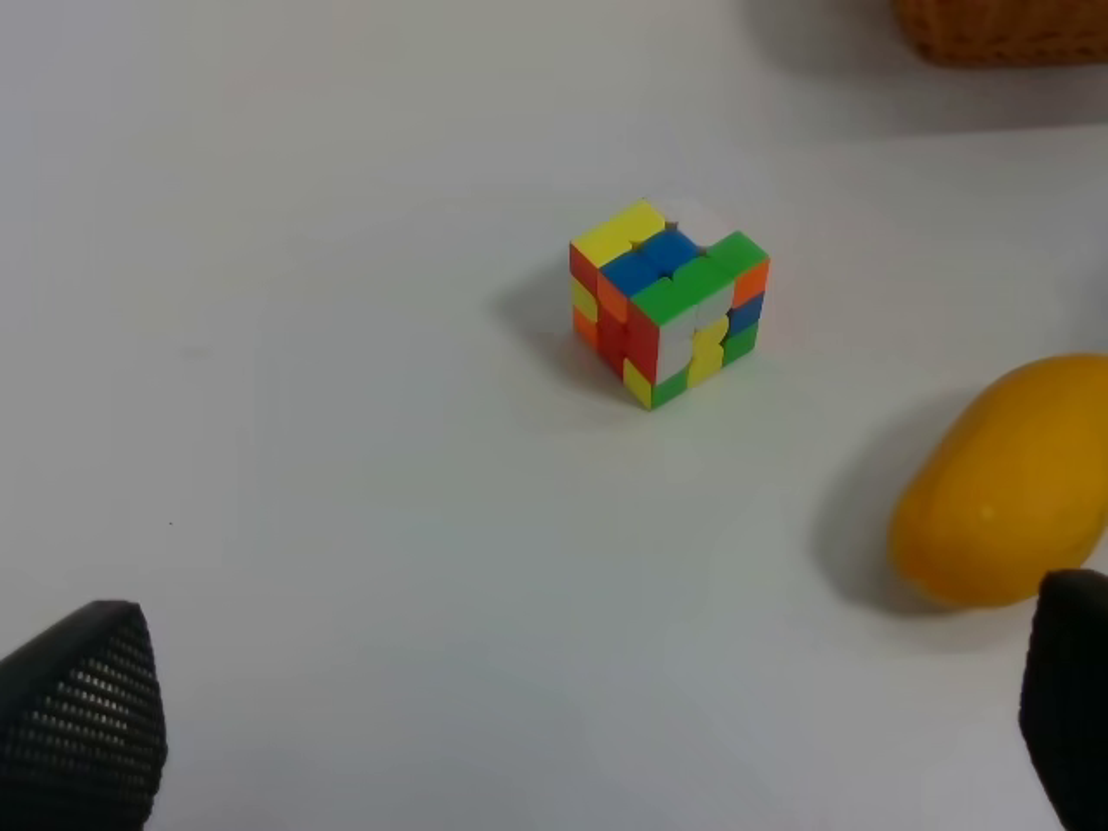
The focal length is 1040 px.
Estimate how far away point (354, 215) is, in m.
0.415
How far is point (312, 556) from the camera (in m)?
0.324
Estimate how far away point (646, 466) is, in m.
0.337
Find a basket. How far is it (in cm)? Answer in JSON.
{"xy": [959, 33], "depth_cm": 43.5}
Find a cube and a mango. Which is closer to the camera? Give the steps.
Cube: pixel (667, 286), depth ≈ 31.4 cm
Mango: pixel (1006, 506), depth ≈ 26.6 cm
Compare the depths: 26.6 < 31.4
Closer to the camera: mango
